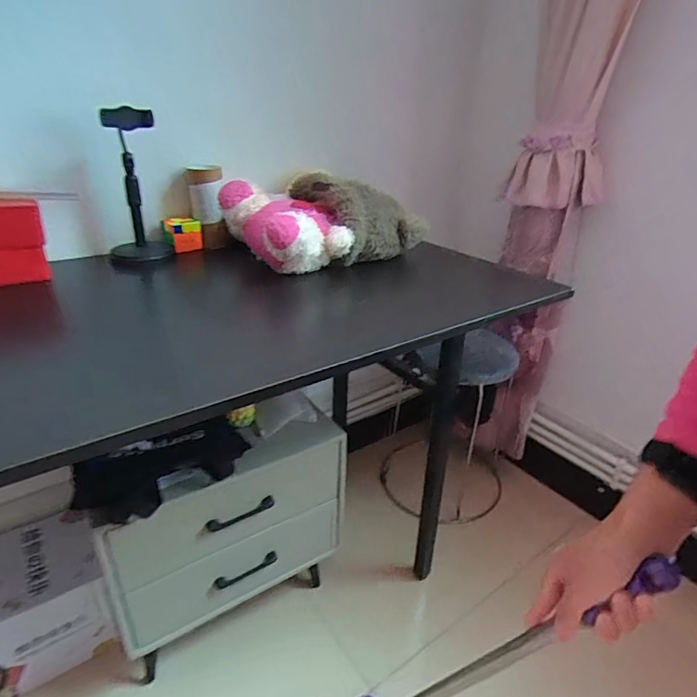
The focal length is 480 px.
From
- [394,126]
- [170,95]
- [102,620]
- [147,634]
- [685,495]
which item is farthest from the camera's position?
[394,126]

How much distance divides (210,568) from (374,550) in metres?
0.48

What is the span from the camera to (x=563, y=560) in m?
0.40

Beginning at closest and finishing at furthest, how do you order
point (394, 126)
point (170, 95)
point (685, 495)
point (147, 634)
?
point (685, 495)
point (170, 95)
point (147, 634)
point (394, 126)

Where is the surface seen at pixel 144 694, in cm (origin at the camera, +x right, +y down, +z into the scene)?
(-39.0, 66.2, 91.1)

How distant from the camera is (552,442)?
1.38 metres

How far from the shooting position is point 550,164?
1.04 metres

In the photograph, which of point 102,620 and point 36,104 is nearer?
point 36,104

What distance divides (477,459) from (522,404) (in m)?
0.21

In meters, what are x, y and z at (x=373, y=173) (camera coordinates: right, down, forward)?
(0.065, -0.464, 1.265)

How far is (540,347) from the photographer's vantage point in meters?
1.27

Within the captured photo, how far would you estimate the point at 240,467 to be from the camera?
82.5cm

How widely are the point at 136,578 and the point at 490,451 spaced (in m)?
0.99

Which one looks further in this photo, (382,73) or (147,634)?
(382,73)

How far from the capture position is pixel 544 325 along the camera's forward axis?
1.25 meters

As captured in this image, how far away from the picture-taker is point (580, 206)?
109.3 cm

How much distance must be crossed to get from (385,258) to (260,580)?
2.249ft

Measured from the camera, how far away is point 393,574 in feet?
3.86

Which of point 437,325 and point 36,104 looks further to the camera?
point 437,325

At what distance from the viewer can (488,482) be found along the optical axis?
4.516 feet

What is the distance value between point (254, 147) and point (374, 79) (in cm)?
28.5

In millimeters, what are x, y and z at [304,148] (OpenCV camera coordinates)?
(-93, -421, 1002)

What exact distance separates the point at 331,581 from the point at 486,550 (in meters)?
0.42
